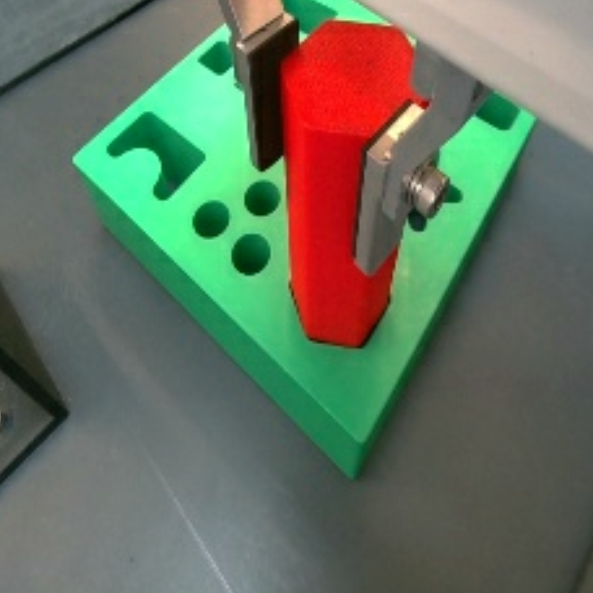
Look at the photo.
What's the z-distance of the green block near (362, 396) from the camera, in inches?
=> 7.5 in
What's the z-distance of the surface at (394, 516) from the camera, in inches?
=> 8.4 in
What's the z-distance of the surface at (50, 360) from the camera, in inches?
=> 10.1 in
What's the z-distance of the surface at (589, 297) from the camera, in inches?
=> 10.3 in
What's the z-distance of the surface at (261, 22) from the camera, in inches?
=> 5.2 in
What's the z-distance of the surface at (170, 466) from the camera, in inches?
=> 9.0 in
